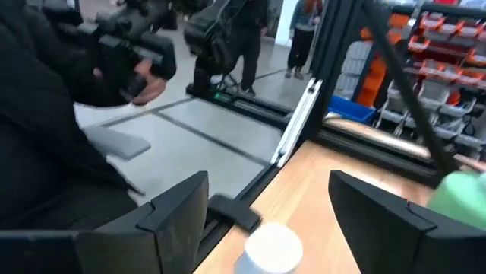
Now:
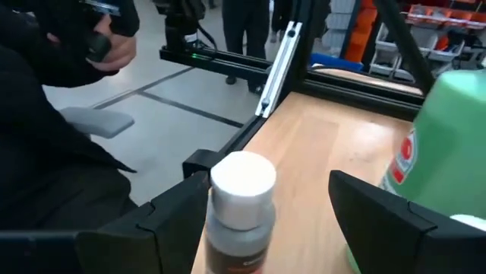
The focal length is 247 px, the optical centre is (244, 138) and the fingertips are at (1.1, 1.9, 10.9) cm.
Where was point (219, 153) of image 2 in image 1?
[234, 200]
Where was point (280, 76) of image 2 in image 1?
[298, 128]
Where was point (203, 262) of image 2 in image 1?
out of view
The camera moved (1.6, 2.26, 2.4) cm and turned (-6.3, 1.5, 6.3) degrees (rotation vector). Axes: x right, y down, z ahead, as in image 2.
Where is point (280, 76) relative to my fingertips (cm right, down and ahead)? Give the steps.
In image 1: (298, 128)
Lens distortion: small
Without the rotation = (298, 128) rotated by (6.3, -1.5, -6.3) degrees = (289, 95)
Disparity in y = 95 - 76 = 19 px
Pixels from centre = 95 - 138 = -43 px
Depth = (focal length × move down - pixels from centre × move ahead) / disparity = (247 × 2.26 - (-43) × 2.4) / 19 = (558.22 - (-103.2)) / 19 = 661.42 / 19 = 34.8 cm
Right of the camera = (x - centre x) × depth / focal length = (280 - 244) × 34.8 / 247 = 5.1 cm
Down from the camera = (y - centre y) × depth / focal length = (76 - 138) × 34.8 / 247 = -8.7 cm
Offset = (right, down, depth) - fingertips = (5.1, -8.7, 34.8) - (1.1, 1.9, 10.9) = (4.0, -10.6, 23.9) cm
Between the fingers? no
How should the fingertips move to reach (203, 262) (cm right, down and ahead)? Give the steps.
In image 1: out of view, so can't triangulate
Depth ≈ 16.3 cm
Right of the camera = (x - centre x) × depth / focal length = (203 - 244) × 16.3 / 247 = -2.7 cm
Down from the camera = (y - centre y) × depth / focal length = (262 - 138) × 16.3 / 247 = 8.2 cm
Offset = (right, down, depth) - fingertips = (-2.7, 8.2, 16.3) - (1.1, 1.9, 10.9) = (-3.8, 6.3, 5.4) cm
Between the fingers? no
